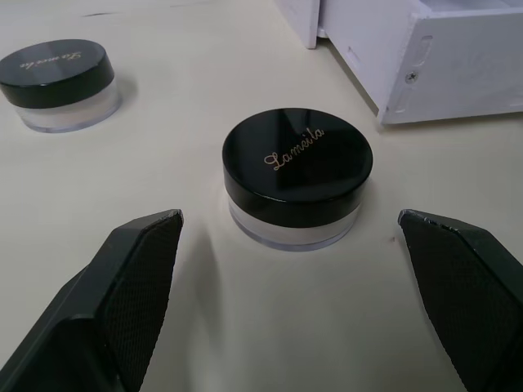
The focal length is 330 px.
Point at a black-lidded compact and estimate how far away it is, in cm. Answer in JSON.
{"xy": [298, 163], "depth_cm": 10.5}
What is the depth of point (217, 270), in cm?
10.7
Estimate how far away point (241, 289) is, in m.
0.103
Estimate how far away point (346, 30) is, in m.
0.178
